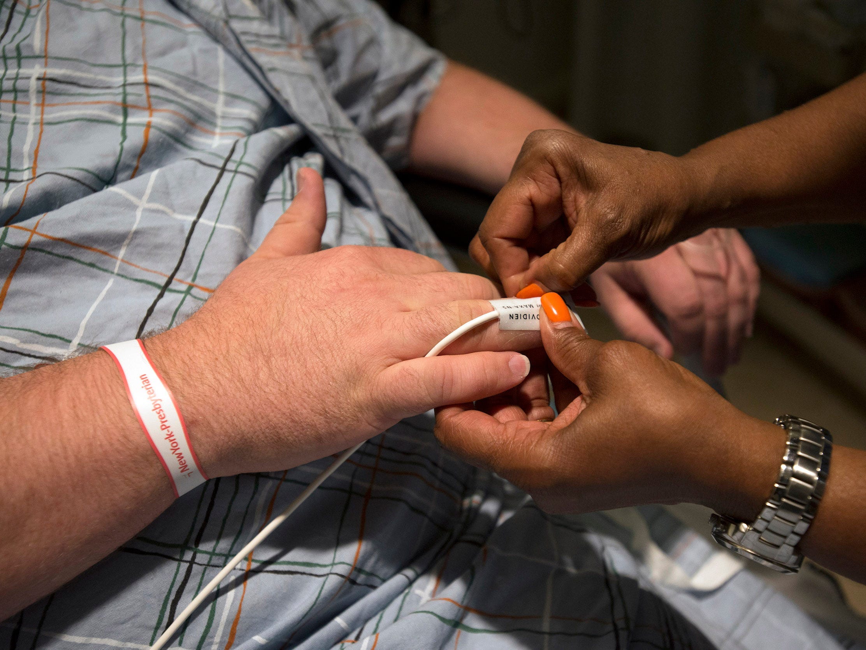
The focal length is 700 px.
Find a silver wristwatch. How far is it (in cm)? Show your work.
Pixel: (784, 502)
Edge pixels: (754, 559), (820, 427)
Apparent size = √((820 - 754)² + (559 - 427)²) = 148 px
Actual size ≈ 6.1 cm
Distance from the camera = focal length · actual size / apparent size = 700 · 6.1 / 148 = 28.9 cm
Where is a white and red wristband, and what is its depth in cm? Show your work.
Pixel: (158, 415)
Edge pixels: (123, 342), (192, 488)
Apparent size = √((192 - 123)² + (488 - 342)²) = 161 px
Actual size ≈ 7.2 cm
Distance from the camera = focal length · actual size / apparent size = 700 · 7.2 / 161 = 31.3 cm
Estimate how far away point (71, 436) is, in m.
0.304
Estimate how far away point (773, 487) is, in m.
0.288
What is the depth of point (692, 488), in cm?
30.0
